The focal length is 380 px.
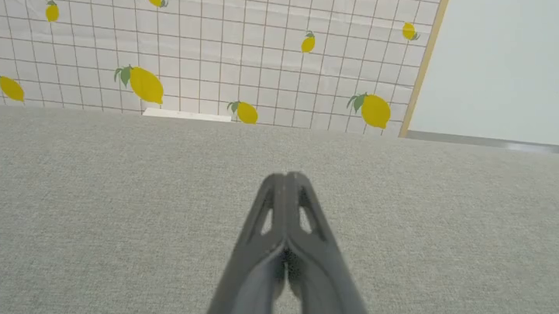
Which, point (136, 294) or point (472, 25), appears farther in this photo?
point (472, 25)

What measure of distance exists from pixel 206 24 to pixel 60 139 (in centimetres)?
57.7

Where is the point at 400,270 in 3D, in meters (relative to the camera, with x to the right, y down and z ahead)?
(0.089, 0.084, 0.283)

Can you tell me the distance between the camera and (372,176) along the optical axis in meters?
0.397

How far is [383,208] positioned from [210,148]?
0.190 meters

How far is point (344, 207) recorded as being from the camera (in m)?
0.343

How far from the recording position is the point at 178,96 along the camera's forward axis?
98.2 cm

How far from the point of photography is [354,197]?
0.359 metres

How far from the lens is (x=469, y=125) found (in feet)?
4.059

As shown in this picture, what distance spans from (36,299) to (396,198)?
0.298 m

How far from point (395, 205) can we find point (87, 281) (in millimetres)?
260

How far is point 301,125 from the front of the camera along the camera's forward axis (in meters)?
1.011

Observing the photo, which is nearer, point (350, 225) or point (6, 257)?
point (6, 257)

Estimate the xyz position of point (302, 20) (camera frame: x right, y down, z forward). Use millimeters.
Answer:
(53, -320, 897)

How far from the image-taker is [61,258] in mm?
259

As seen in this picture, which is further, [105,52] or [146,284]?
[105,52]

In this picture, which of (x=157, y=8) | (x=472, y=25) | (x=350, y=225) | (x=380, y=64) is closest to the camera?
(x=350, y=225)

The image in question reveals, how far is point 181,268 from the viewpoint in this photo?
0.264 m

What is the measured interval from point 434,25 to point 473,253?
0.750 meters

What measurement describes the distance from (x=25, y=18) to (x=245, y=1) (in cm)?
51.4

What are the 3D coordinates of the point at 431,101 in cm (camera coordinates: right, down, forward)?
(46.6, -17.0, 118.7)

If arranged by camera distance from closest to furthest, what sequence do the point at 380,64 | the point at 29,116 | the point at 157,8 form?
the point at 29,116 < the point at 157,8 < the point at 380,64

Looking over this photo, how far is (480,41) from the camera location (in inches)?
43.17
